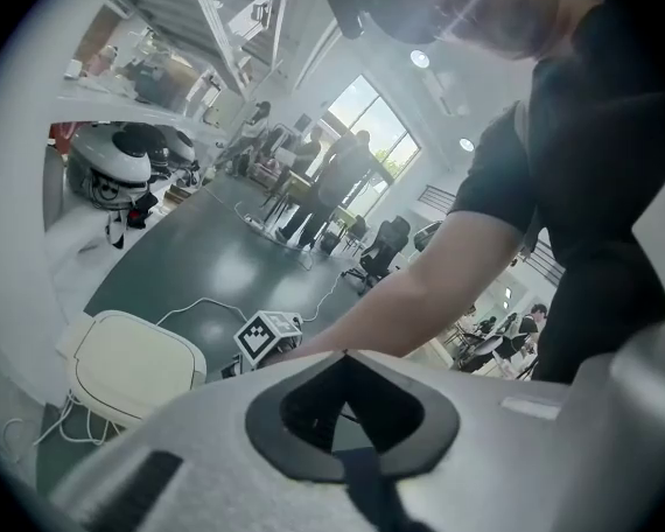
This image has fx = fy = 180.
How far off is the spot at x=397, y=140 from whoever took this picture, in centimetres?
It's 421.9 centimetres away.

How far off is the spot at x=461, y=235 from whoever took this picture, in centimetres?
It's 19.8 centimetres away.

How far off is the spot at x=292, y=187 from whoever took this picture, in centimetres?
It's 210.3 centimetres away.

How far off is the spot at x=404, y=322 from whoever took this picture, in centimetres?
It's 21.9 centimetres away.

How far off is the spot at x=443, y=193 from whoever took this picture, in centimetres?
It's 479.7 centimetres away.

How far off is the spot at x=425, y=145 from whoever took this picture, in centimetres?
It's 438.0 centimetres away.

